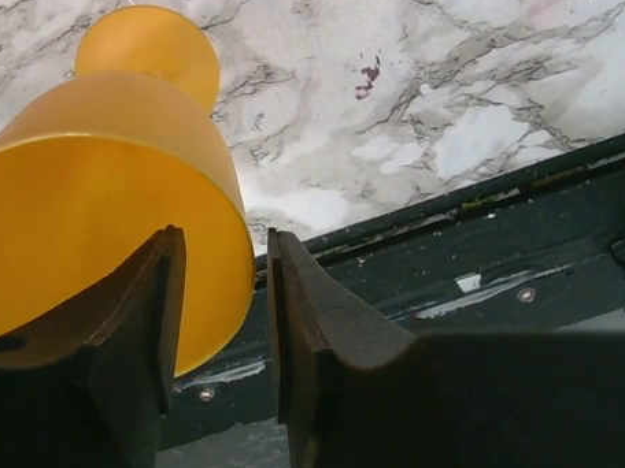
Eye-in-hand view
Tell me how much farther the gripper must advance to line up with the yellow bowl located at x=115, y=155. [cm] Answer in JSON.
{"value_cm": 5.3}
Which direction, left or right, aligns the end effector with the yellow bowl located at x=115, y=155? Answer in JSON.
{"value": "left"}
